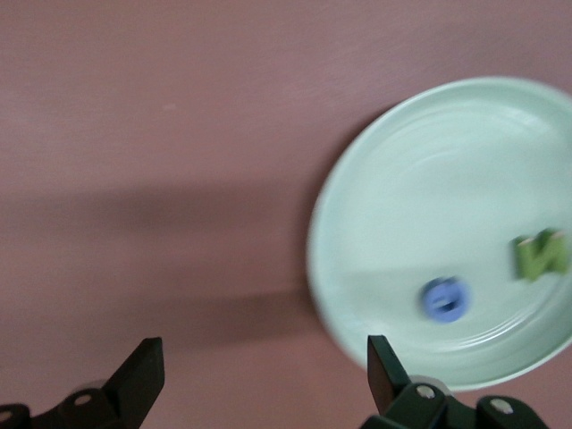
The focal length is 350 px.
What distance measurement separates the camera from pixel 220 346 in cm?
24.2

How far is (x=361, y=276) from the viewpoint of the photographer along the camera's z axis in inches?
9.09

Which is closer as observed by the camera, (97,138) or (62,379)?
(97,138)

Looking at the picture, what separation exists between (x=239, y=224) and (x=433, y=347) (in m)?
0.160

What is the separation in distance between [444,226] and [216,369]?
0.187m

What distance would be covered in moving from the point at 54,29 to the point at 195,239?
0.146 metres

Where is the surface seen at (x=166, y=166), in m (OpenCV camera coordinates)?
(-0.076, -0.031, 0.216)

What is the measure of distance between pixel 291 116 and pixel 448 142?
3.93 inches

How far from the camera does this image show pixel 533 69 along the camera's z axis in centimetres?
21.6

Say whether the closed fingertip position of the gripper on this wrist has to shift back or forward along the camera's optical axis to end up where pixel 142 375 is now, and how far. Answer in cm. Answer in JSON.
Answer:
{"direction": "back", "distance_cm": 3.7}

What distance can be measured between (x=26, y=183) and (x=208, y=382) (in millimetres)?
179

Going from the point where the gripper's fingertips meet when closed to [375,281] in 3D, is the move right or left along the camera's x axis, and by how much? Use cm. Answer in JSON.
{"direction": "right", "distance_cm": 7.0}

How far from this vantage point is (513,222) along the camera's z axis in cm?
23.0

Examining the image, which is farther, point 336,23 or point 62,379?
point 62,379

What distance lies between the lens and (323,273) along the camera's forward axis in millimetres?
217

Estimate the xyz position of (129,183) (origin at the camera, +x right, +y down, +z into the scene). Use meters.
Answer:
(-0.100, -0.020, 0.217)

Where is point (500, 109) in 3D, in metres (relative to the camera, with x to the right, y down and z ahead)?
(0.129, -0.065, 0.208)

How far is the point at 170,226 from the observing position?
22.4cm

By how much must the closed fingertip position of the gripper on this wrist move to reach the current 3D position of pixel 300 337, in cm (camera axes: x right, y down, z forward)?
(2.0, 2.6, 8.0)

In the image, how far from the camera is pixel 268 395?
252mm

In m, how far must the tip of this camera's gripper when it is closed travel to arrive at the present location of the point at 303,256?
0.078

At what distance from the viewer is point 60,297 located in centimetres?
23.0

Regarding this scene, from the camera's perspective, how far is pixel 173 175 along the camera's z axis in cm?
21.7

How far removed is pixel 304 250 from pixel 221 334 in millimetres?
83

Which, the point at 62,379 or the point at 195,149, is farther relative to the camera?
the point at 62,379
